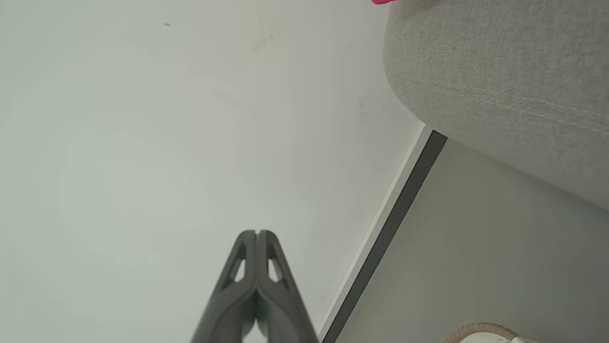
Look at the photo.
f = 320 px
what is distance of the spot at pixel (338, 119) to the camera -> The depth of the spot at pixel (338, 119) is 67.2 cm.
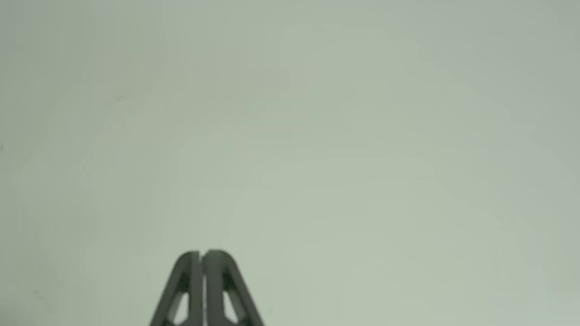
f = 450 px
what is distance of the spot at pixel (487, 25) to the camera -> The depth of the spot at pixel (487, 25) is 66.5 cm.
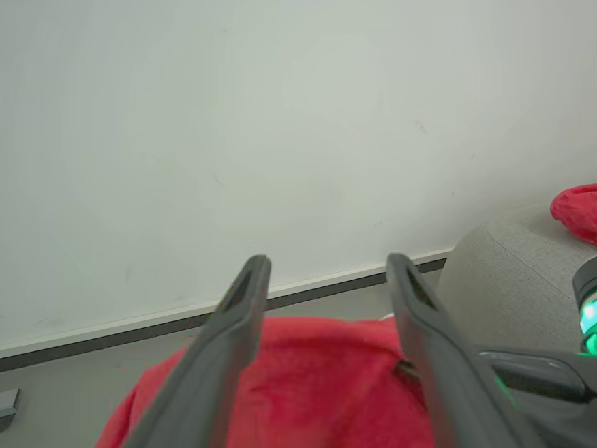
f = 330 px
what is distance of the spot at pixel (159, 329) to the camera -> The depth of the spot at pixel (159, 329) is 79.1 cm.
